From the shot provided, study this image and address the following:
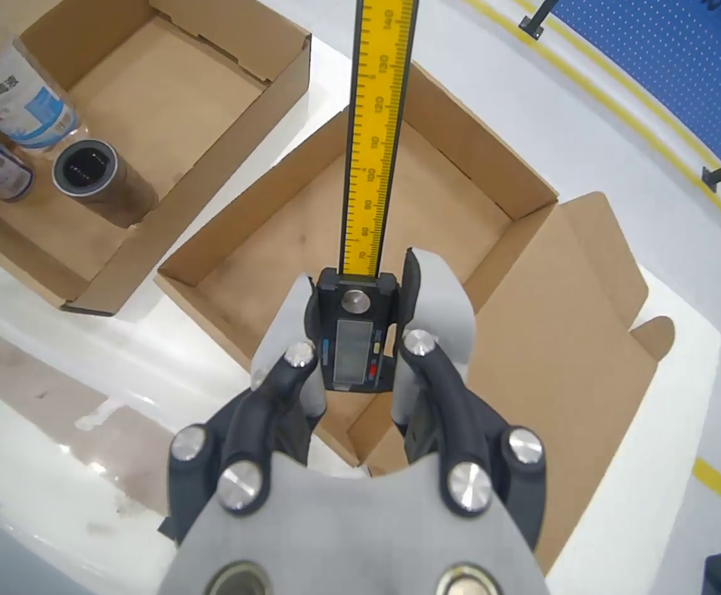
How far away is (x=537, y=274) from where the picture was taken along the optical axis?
0.29 metres

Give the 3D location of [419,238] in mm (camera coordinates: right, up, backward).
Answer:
(66, 66, -331)

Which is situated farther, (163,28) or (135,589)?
(163,28)

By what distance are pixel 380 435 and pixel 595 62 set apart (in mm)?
2390

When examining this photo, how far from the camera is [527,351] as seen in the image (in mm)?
284

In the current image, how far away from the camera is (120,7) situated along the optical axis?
0.911 ft

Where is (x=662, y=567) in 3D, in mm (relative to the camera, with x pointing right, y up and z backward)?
(375, -338, -334)

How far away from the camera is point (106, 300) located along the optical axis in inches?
9.55

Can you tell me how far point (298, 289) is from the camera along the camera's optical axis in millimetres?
113

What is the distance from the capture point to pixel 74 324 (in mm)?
260

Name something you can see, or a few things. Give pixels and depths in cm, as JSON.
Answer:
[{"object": "digital caliper", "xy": [377, 119], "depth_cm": 8.5}]

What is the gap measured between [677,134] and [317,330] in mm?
2628

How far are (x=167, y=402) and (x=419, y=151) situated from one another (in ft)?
1.21

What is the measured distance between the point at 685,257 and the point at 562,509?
1.99 m

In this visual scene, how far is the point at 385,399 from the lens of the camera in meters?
0.29

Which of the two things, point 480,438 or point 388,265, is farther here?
point 388,265

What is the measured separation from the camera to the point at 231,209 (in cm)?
24.3

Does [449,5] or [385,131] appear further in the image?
[449,5]
